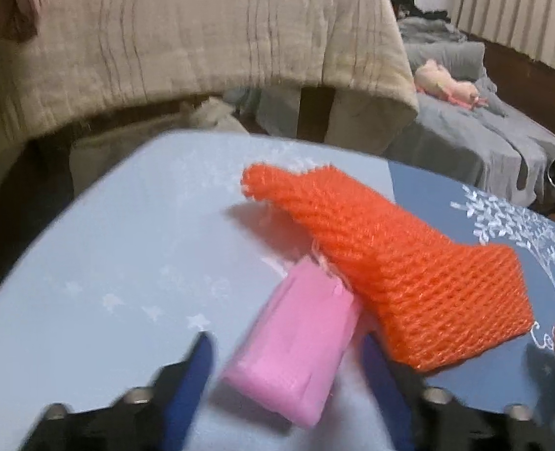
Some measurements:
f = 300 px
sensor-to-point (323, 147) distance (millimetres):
328
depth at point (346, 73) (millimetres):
487
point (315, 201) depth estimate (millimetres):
178
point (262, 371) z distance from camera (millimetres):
95
